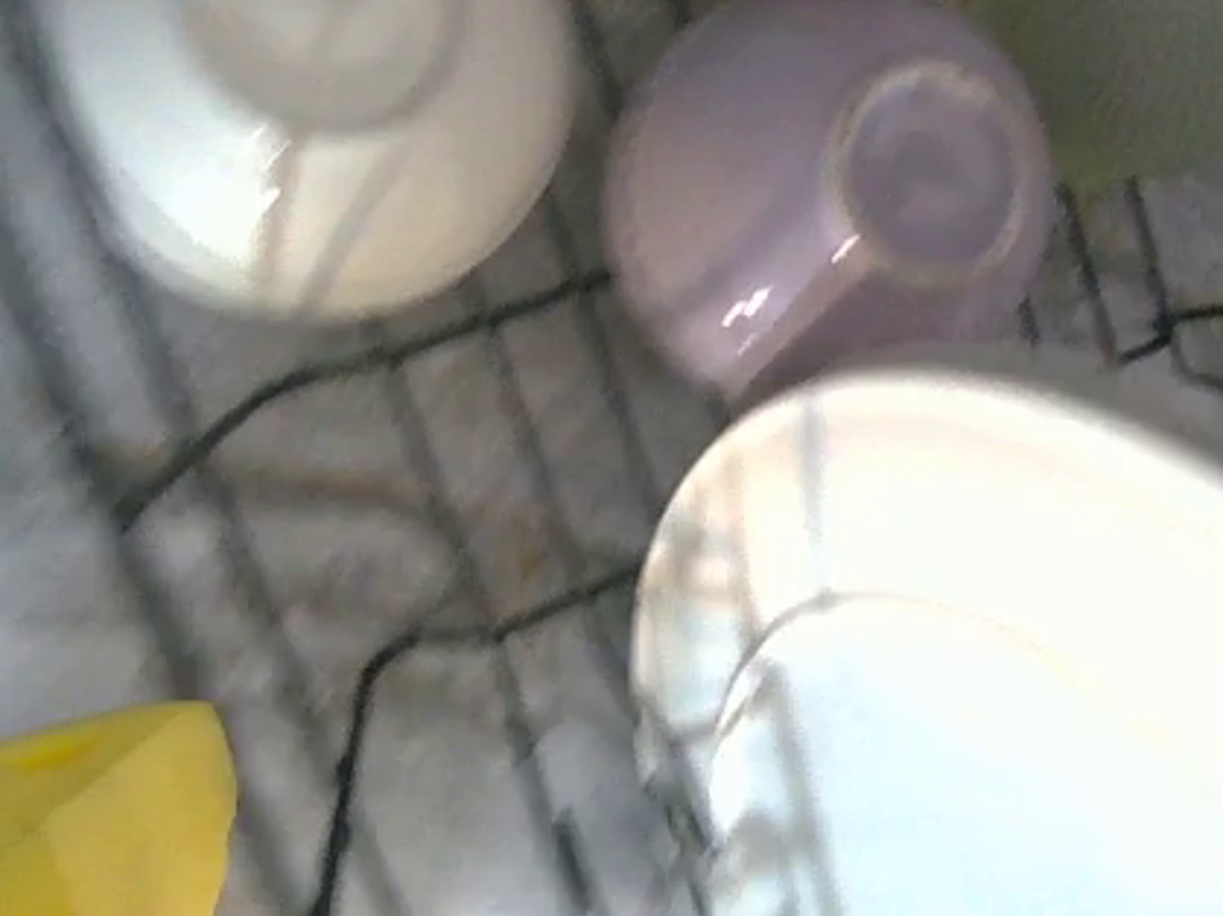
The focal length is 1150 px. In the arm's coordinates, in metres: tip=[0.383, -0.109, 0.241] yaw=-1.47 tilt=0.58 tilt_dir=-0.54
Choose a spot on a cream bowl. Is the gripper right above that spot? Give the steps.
Cream bowl: pixel (307, 48)
Going straight down, the gripper lands at: (425, 480)
Error right in the picture ≈ -0.031 m
Error up in the picture ≈ 0.091 m
Picture right, in the arm's axes = (cos(yaw), sin(yaw)) = (cos(-1.47), sin(-1.47)) = (0.101, -0.995)
Picture up, in the arm's axes = (-sin(yaw), cos(yaw)) = (0.995, 0.101)
Move = error right · picture right + error up · picture up = -0.031 · (0.101, -0.995) + 0.091 · (0.995, 0.101) = (0.087, 0.040) m
Goal = tip + move = (0.383, -0.109) + (0.087, 0.040) = (0.470, -0.069) m
Distance to move = √(0.087² + 0.040²) = 0.096 m
Lined up (within 0.02 m)? 0.096 ≥ 0.02, so no
